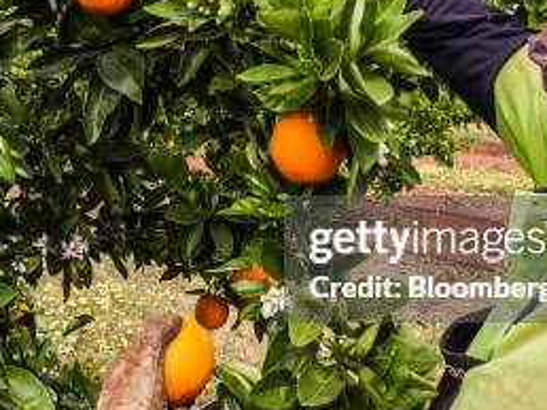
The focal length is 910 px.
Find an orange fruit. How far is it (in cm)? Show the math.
Position in the image: (187, 364)
Edge pixels: (174, 408), (193, 321)
Size in pixels = sqrt((193 - 174)**2 + (408 - 321)**2) = 89 px
True size ~ 7.9 cm
Depth = focal length * true size / size in pixels = 910 * 7.9 / 89 = 80.8 cm
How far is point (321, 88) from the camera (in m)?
0.69
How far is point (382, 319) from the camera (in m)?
0.78
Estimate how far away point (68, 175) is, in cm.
96.9
